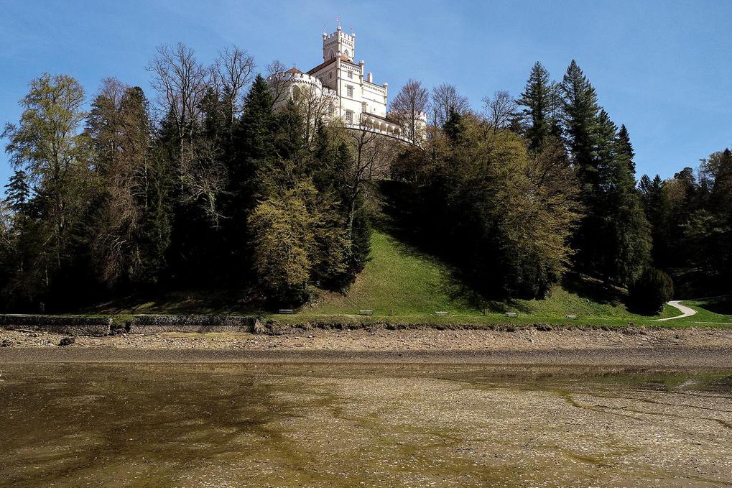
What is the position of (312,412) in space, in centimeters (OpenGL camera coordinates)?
(-148, -465, -1394)

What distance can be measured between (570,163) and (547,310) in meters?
18.9

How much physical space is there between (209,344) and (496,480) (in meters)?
24.3

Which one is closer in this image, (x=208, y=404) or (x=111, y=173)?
(x=208, y=404)

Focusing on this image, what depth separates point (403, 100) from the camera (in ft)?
237

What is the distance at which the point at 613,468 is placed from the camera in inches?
364

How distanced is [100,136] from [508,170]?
3685 centimetres

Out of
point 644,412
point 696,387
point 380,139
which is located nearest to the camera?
point 644,412

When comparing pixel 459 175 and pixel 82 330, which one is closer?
pixel 82 330

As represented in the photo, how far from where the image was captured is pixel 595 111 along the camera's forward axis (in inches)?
2116

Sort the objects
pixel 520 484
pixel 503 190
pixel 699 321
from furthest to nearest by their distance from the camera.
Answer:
pixel 503 190 → pixel 699 321 → pixel 520 484

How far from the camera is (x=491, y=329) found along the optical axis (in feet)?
107

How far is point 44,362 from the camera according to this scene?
25590mm

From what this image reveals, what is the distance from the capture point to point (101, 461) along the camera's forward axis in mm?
9377

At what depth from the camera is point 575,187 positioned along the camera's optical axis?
148 feet

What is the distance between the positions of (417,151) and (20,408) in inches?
1885

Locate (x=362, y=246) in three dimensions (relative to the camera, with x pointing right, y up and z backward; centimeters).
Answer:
(-29, -22, -4349)

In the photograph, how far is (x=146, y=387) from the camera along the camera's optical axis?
18044 mm

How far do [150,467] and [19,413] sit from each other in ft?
23.1

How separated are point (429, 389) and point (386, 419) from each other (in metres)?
5.58

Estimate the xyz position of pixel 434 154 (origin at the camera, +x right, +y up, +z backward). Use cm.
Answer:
(754, 980, -5400)

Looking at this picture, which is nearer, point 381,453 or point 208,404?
point 381,453

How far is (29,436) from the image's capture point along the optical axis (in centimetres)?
1120
